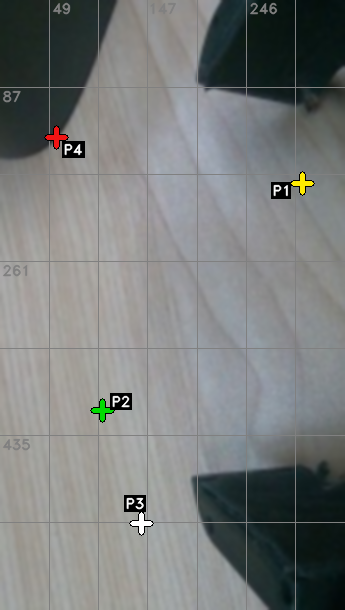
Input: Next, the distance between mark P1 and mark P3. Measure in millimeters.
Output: 88
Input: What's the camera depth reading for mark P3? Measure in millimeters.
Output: 116
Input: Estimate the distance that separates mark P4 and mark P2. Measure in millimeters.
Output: 75
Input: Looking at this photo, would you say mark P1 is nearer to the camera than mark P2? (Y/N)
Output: Y
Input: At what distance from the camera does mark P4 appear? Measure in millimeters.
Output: 136
